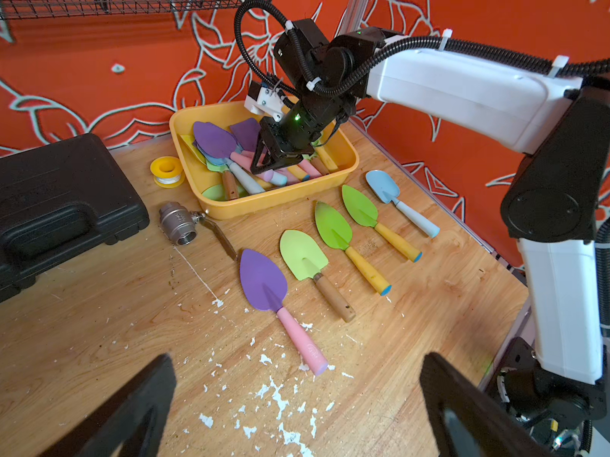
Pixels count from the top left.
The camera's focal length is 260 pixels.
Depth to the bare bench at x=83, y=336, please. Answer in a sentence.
The z-distance from the camera to the bare bench at x=83, y=336 is 33.8 cm.
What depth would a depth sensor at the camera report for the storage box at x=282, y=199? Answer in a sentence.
The camera sees the storage box at x=282, y=199 at a depth of 49.3 cm.
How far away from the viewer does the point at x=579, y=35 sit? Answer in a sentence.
The z-distance from the camera to the point at x=579, y=35 is 43.0 cm.
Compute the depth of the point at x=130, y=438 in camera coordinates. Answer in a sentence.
The z-distance from the camera to the point at x=130, y=438 is 7.9 cm.
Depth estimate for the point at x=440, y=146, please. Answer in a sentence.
The camera is separated from the point at x=440, y=146 by 67.5 cm.
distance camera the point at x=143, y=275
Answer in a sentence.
The camera is separated from the point at x=143, y=275 by 39.6 cm.
